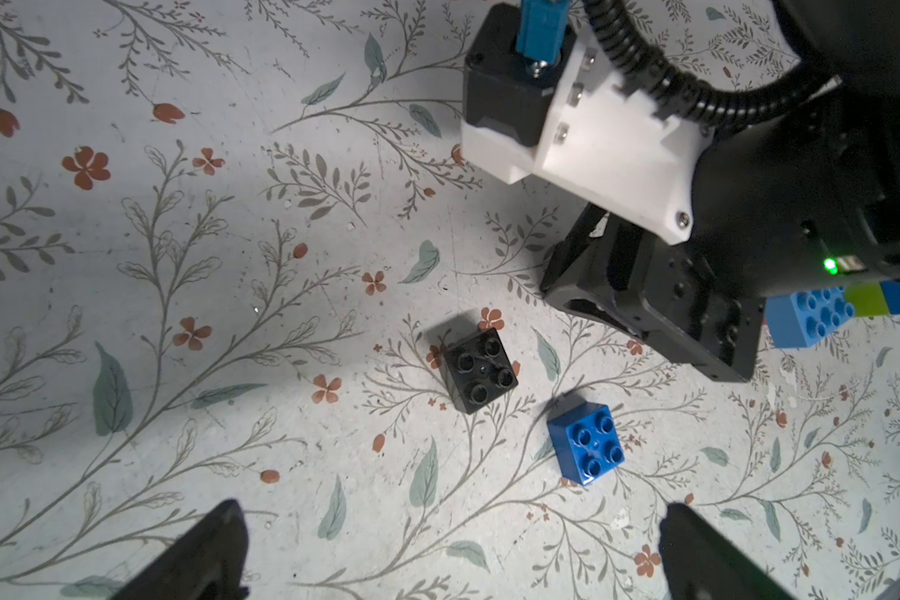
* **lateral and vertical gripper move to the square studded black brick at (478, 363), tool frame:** Right 7 millimetres / down 33 millimetres.
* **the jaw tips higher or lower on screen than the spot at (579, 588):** Higher.
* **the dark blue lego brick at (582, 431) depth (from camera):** 219 millimetres.
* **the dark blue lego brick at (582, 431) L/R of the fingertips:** Right.
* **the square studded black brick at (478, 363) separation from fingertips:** 110 millimetres.
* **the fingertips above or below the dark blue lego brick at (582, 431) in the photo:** Below.
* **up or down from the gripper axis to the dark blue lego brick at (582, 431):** Down.
